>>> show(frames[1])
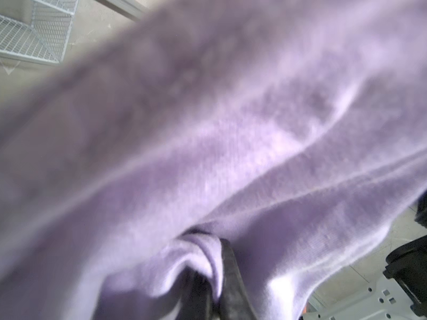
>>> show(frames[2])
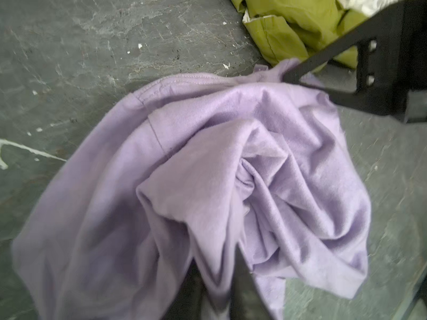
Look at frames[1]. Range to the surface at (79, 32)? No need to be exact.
Estimated at 17 inches.
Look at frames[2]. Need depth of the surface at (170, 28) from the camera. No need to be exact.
Depth: 9 inches.
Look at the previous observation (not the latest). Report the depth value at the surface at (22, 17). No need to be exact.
The depth is 14 inches.
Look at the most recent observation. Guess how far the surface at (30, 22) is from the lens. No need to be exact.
It's 7 inches away.
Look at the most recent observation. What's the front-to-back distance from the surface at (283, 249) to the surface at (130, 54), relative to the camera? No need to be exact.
It's 3 inches deeper.
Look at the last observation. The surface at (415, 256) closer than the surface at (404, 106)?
No.
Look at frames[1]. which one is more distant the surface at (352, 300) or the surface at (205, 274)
The surface at (352, 300) is deeper.
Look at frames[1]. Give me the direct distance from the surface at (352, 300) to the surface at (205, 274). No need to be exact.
The distance is about 16 inches.
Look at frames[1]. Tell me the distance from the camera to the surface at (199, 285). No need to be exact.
Close to 3 inches.
